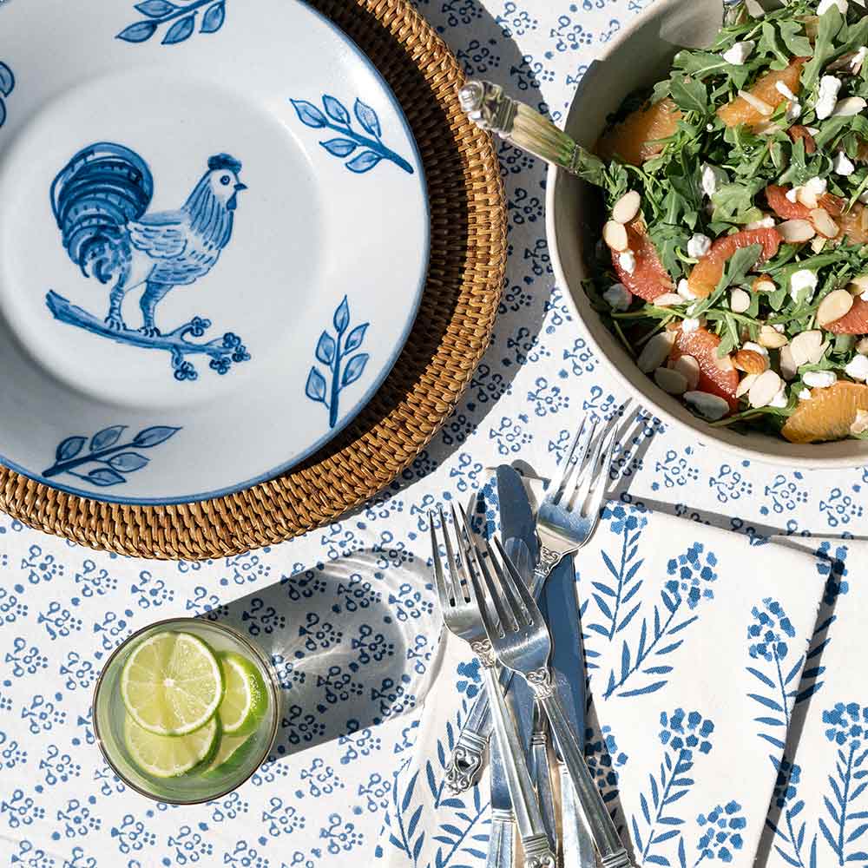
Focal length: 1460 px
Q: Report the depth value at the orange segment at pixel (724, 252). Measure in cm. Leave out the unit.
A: 61
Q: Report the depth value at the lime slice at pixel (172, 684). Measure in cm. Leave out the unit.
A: 67
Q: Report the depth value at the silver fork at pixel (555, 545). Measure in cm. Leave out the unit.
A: 68
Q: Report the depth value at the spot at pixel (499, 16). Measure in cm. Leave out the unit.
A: 69
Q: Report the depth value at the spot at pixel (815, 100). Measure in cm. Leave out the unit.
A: 60
